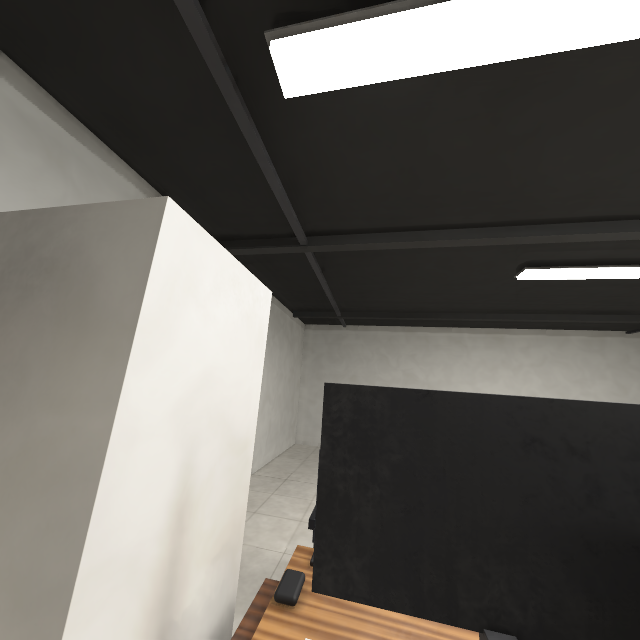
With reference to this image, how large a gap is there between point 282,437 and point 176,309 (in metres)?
5.692

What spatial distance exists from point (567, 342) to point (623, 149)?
6075 millimetres

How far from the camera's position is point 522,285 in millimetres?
3892

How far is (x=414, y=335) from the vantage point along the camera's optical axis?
6846 mm

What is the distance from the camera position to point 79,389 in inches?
26.86

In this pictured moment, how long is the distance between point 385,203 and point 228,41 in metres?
1.533

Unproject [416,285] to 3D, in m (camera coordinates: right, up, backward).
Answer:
(1.549, 0.554, -4.166)

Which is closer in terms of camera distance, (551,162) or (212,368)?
(212,368)

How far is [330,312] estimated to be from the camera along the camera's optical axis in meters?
5.917

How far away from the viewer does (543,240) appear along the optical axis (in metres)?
2.494

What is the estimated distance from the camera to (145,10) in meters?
1.205

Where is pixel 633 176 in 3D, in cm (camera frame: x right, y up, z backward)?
(229.9, 105.2, -190.3)

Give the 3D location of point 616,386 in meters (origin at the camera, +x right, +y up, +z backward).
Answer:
(6.542, -1.467, -5.727)

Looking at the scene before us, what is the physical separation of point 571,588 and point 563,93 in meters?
2.166

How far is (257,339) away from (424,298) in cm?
404.0

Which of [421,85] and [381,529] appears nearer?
[381,529]

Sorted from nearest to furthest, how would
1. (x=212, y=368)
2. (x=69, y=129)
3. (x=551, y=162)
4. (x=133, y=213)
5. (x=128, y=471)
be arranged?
(x=128, y=471), (x=133, y=213), (x=212, y=368), (x=69, y=129), (x=551, y=162)

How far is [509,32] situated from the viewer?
108.8cm

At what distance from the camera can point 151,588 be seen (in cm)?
75.5

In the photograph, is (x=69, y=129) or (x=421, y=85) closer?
(x=421, y=85)

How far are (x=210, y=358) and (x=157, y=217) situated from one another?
1.691ft

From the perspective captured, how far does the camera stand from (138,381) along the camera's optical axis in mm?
702

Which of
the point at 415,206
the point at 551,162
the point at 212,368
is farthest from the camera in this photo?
the point at 415,206
